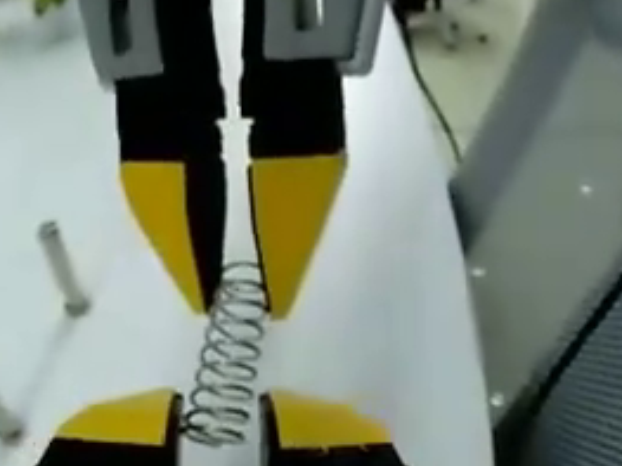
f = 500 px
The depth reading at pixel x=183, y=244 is 129 millimeters.
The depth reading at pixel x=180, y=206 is 125 millimeters.
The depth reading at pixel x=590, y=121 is 236 millimeters.
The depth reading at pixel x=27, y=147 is 410 millimeters.
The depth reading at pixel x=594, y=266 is 203 millimeters.
